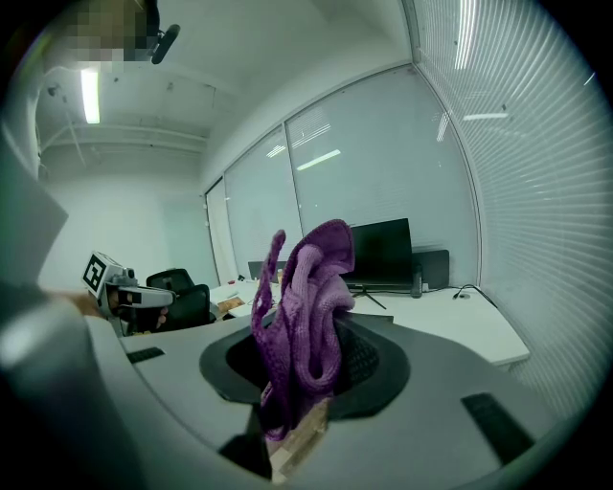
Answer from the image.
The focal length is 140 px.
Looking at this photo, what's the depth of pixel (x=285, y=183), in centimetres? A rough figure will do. 130 cm
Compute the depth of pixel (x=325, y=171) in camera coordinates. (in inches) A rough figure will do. 42 in
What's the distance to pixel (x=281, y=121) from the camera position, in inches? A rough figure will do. 48 in
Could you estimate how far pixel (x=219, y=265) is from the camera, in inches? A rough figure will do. 95 in
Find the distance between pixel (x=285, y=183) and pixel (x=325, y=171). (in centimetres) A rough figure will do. 41 cm
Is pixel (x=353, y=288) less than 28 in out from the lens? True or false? false
